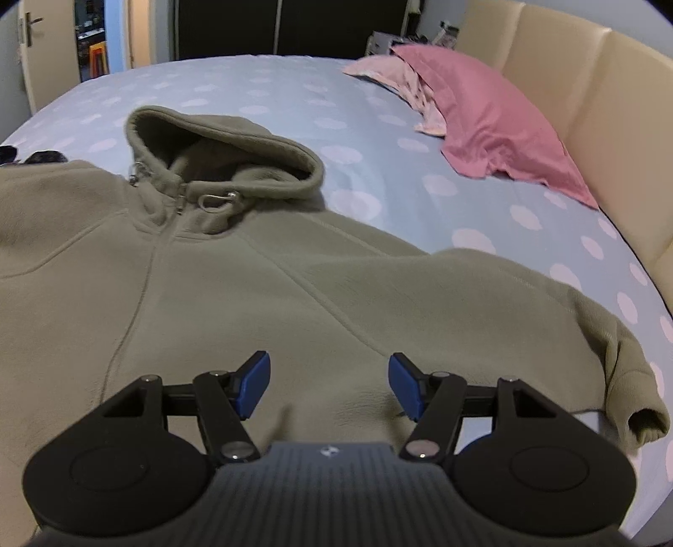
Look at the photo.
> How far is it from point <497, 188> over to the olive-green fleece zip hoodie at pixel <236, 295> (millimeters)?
About 541 millimeters, straight-line.
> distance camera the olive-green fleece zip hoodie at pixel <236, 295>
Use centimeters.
The depth is 26.6 centimeters.
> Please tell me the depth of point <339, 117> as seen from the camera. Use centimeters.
65.7 centimeters, roughly.
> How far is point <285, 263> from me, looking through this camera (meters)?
Roughly 0.297 meters from the viewpoint.
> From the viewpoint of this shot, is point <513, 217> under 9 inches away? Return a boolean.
false
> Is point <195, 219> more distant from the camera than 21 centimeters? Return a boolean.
true
